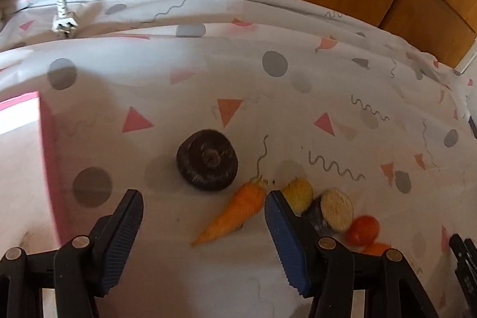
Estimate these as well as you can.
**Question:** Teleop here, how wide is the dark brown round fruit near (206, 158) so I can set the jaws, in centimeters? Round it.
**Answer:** 4 centimeters

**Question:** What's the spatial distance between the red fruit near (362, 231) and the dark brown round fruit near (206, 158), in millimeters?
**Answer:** 138 millimeters

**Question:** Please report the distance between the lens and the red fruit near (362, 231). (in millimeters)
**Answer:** 149 millimeters

